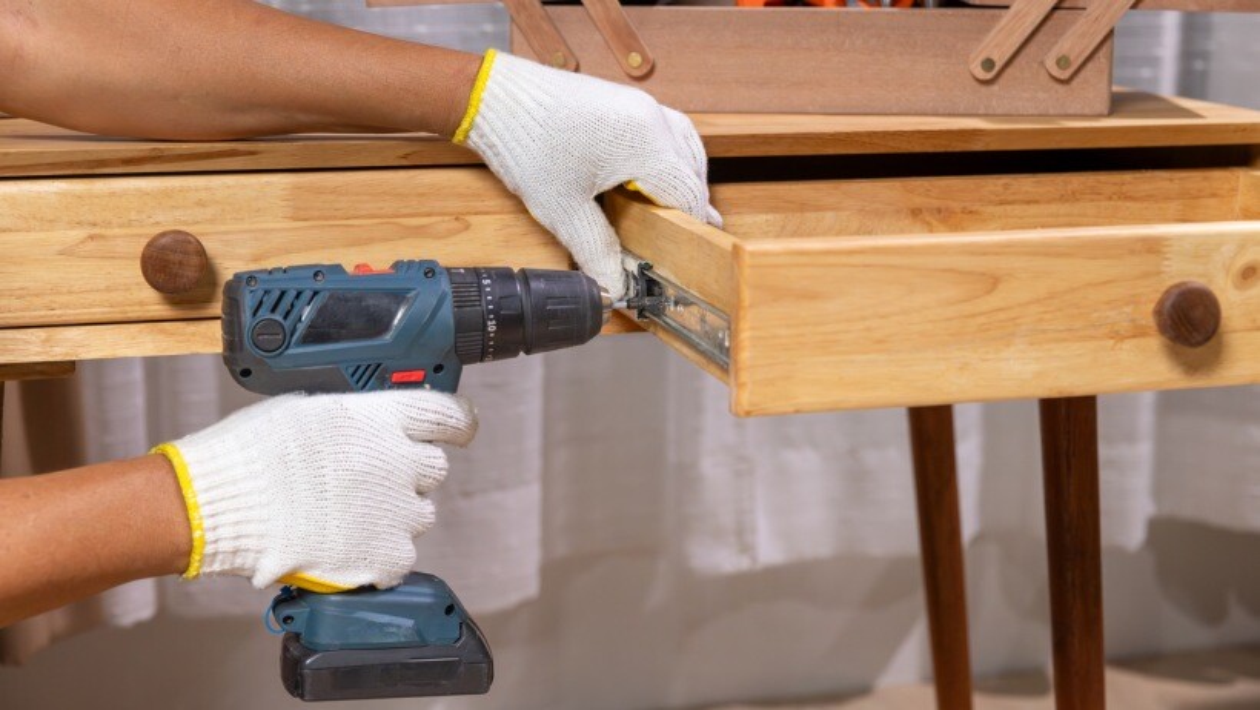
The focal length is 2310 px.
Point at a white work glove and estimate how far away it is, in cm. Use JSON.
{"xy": [317, 486], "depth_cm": 114.1}
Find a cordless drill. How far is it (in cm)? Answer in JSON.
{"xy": [392, 357], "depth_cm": 115.4}
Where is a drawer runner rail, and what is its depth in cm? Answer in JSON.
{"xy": [678, 312], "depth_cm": 115.7}
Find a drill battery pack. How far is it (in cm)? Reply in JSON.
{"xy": [381, 643], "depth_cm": 116.5}
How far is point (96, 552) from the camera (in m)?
1.116
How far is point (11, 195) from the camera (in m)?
1.216
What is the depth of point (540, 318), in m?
1.178
